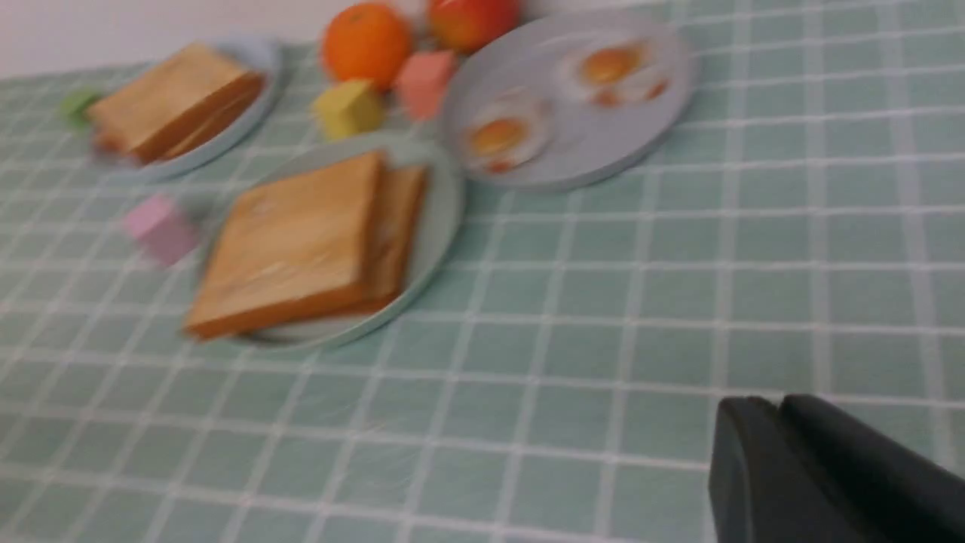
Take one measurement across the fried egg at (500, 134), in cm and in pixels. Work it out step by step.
Physical size ≈ 6.9 cm
Edge pixels: (467, 154), (548, 108)
Size in the image = √((548 - 467)² + (154 - 108)²) = 93 px
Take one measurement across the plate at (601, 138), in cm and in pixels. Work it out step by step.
Physical size ≈ 18.8 cm
Edge pixels: (441, 140), (694, 60)
Size in the image = √((694 - 441)² + (140 - 60)²) = 265 px
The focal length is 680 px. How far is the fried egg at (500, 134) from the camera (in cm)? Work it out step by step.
Depth = focal length · physical size / size in the image = 680 · 6.9 / 93 = 50.5 cm
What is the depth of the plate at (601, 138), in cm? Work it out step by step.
Depth = focal length · physical size / size in the image = 680 · 18.8 / 265 = 48.2 cm
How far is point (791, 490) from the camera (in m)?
0.088
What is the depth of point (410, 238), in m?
0.457
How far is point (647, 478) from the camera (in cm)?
32.2
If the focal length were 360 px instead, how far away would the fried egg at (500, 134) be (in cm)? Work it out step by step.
Depth = focal length · physical size / size in the image = 360 · 6.9 / 93 = 26.7 cm
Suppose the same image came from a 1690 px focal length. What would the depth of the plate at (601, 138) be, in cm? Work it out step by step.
Depth = focal length · physical size / size in the image = 1690 · 18.8 / 265 = 119.9 cm
